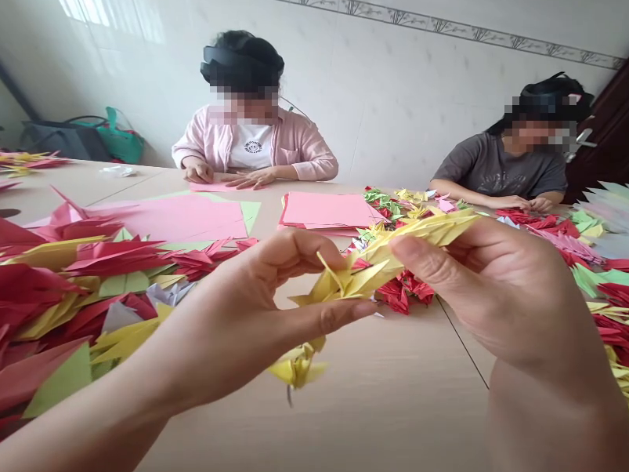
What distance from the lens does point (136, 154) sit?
6.176 ft

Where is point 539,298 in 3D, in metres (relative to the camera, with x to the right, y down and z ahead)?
(0.093, 0.035, 0.091)

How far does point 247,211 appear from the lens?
2.155 feet

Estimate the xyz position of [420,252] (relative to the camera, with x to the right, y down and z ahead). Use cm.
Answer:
(4.9, 1.0, 10.9)

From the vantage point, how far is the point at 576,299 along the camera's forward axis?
0.298 feet

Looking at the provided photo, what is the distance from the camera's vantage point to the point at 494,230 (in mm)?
107

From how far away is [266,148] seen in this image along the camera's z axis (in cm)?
86.9

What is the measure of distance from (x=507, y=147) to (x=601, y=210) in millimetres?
452

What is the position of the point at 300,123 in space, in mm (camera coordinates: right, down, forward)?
(-43, -523, 864)

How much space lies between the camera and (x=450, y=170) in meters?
0.913

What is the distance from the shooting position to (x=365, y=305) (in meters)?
0.130

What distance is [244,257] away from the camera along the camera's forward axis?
0.131 meters

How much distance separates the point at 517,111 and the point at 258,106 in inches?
35.46

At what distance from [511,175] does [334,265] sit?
117.7cm

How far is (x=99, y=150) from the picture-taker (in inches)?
65.21
